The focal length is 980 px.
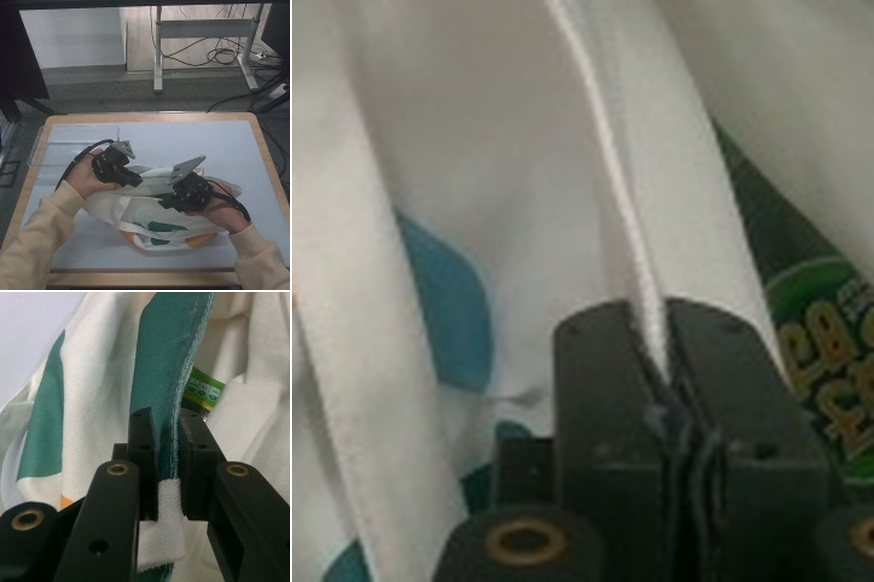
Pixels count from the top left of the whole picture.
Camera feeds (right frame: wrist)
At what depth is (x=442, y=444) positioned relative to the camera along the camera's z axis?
0.621ft

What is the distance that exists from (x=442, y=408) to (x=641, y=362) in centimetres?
10.3

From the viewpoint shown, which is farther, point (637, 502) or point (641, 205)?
point (641, 205)

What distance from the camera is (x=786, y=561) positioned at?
78 mm

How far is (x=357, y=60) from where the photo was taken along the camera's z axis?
20.2 centimetres

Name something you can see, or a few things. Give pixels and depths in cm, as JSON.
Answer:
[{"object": "green packet", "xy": [862, 386], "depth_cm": 20.5}]

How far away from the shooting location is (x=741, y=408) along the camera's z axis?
86mm

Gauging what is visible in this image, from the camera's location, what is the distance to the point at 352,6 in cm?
20.0

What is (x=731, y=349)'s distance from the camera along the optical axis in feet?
0.323

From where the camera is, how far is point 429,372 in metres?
0.190

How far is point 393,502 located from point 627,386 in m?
0.104

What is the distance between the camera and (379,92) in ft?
0.665

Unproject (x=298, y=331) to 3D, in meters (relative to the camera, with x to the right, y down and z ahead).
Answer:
(-0.058, 0.008, 0.198)

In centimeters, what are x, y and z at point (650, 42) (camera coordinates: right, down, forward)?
(1.0, -3.5, 14.1)

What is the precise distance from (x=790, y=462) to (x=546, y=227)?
0.128 metres

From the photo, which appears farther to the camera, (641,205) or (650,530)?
(641,205)

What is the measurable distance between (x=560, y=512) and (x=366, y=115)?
0.143 metres

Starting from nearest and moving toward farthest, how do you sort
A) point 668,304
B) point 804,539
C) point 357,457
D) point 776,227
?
point 804,539
point 668,304
point 357,457
point 776,227
